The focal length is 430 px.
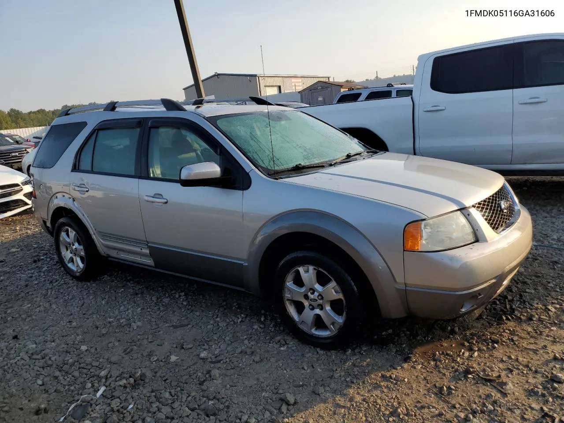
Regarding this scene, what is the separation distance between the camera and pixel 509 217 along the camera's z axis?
9.78ft

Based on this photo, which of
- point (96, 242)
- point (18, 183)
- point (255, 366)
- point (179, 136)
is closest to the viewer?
point (255, 366)

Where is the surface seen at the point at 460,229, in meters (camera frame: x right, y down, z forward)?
(1.06, 0.11, 2.58)

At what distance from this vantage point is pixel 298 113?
427 centimetres

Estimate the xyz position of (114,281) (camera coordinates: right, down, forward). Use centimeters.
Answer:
(-179, 75, 461)

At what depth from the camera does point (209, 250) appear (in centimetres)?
334

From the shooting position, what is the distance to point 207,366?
2938 millimetres

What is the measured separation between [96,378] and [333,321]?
1.64 m

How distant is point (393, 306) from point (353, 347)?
0.52 metres

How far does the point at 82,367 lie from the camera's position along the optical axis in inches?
120

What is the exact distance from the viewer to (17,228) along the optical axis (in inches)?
296

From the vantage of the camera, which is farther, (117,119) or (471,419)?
(117,119)

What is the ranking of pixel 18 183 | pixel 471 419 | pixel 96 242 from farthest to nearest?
pixel 18 183
pixel 96 242
pixel 471 419

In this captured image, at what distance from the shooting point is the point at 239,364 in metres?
2.93

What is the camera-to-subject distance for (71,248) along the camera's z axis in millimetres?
4613

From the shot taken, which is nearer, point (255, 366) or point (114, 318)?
point (255, 366)

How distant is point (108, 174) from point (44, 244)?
303 centimetres

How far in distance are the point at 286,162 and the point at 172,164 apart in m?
0.98

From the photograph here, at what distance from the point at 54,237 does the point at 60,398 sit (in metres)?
2.49

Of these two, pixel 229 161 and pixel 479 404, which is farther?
pixel 229 161

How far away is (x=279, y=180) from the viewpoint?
119 inches

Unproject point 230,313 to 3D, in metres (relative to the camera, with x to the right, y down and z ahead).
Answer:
(-0.44, 0.87, 3.66)

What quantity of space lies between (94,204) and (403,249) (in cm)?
299
